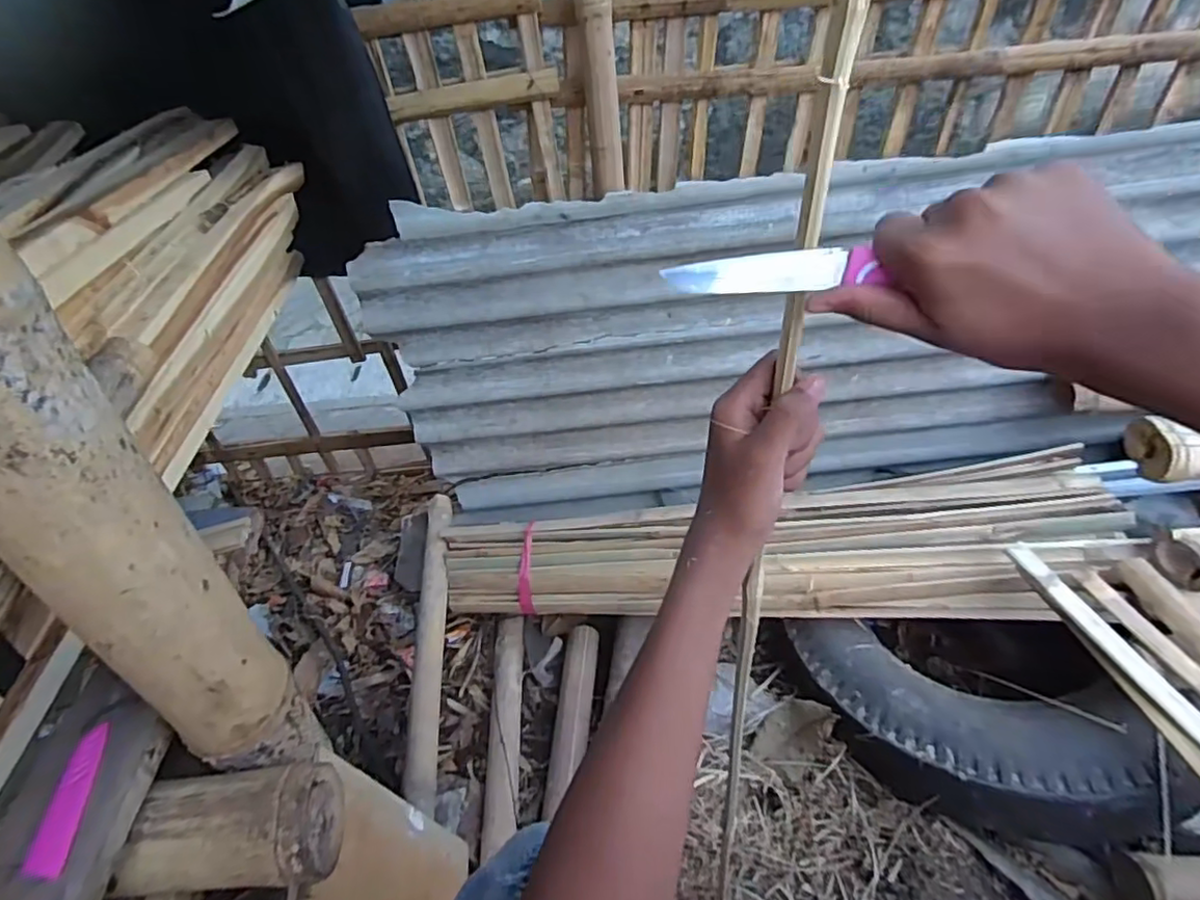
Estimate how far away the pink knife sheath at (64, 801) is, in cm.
44.2
